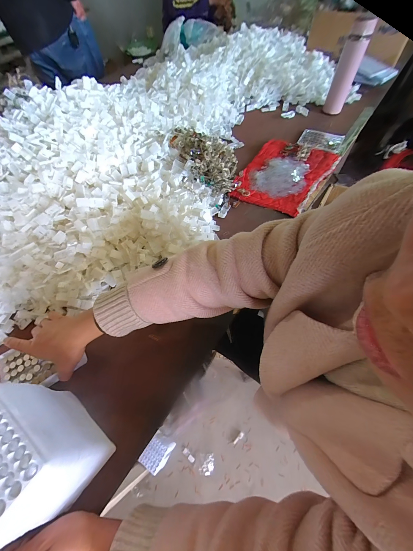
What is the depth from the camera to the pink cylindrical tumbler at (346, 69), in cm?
70.8
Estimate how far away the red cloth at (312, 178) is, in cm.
64.3
